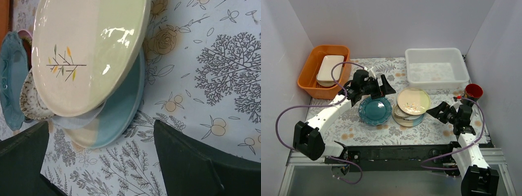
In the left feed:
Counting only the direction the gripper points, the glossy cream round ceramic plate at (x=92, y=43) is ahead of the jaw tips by 9.1 cm.
